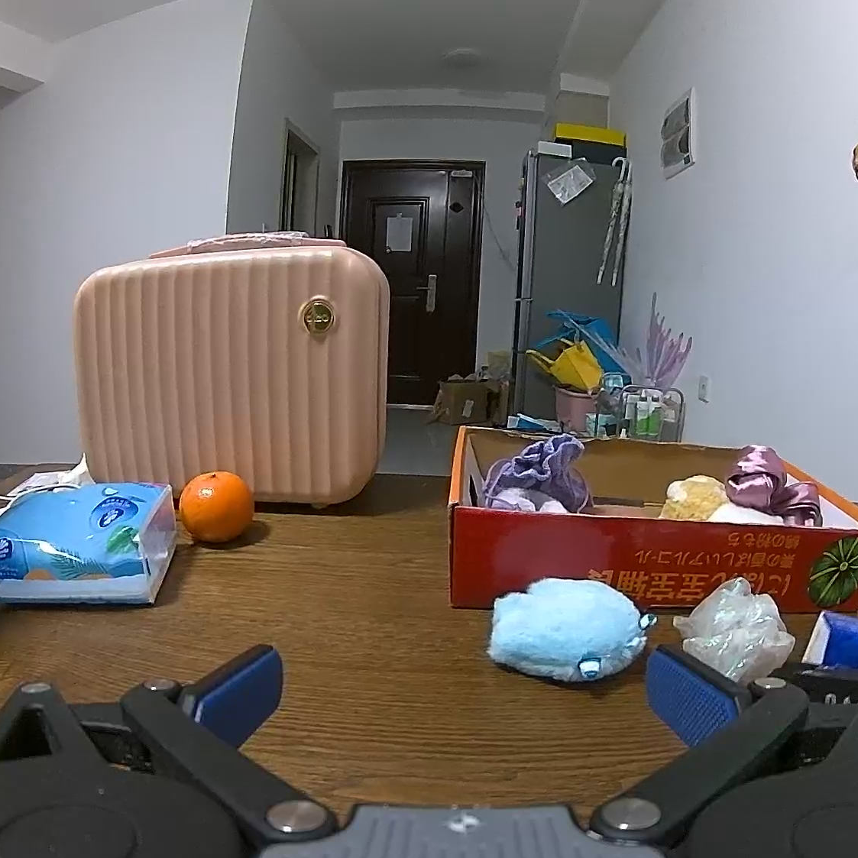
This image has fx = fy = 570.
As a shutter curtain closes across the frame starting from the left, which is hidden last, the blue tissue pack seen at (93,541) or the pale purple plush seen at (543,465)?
the pale purple plush

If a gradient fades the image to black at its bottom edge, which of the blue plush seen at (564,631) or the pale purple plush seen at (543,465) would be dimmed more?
the blue plush

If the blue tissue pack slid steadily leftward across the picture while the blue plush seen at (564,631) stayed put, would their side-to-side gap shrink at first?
no

